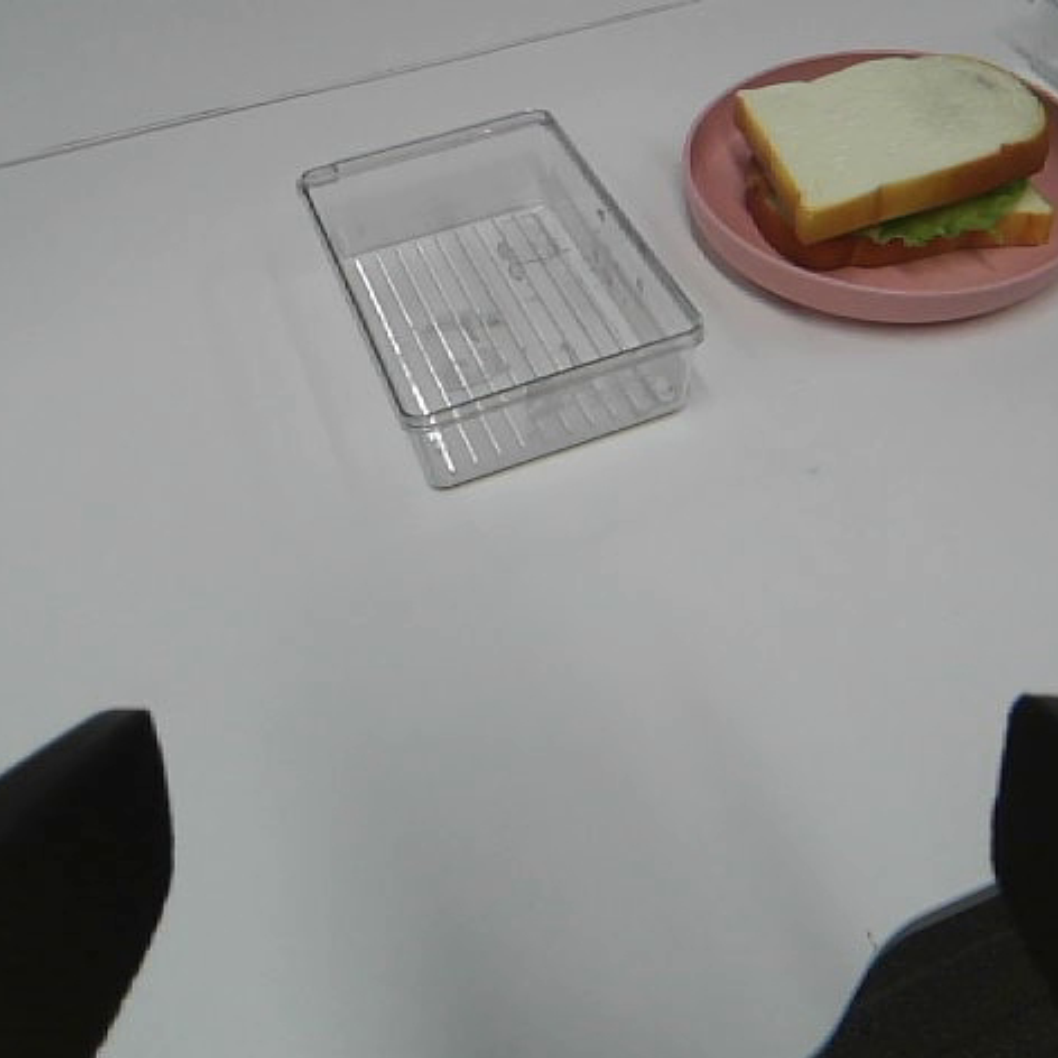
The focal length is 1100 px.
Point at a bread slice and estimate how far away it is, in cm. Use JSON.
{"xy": [879, 140], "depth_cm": 53.2}
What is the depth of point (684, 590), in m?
0.431
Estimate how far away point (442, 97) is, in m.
0.675
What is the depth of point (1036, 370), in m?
0.502
